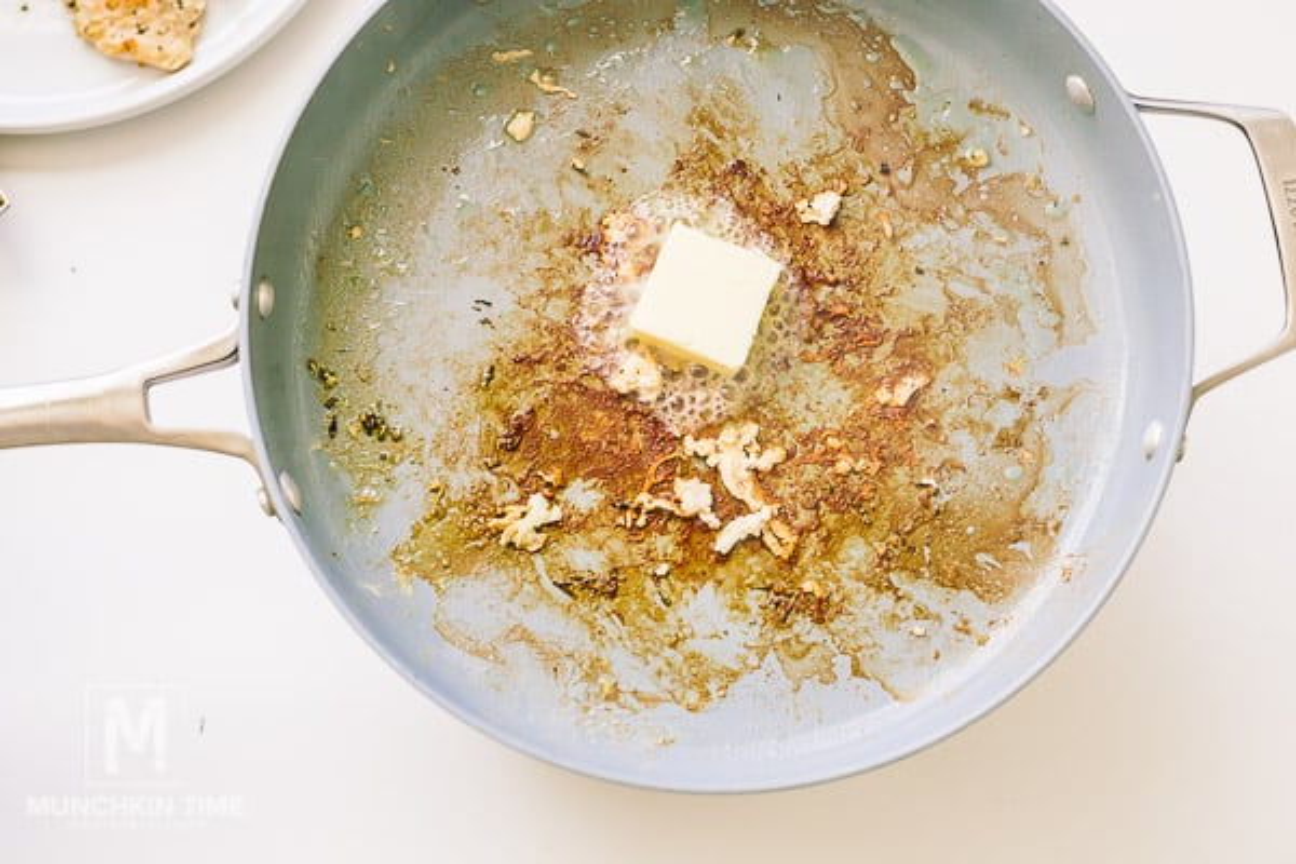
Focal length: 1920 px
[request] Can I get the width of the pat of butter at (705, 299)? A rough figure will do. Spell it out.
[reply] Thirty-eight millimetres
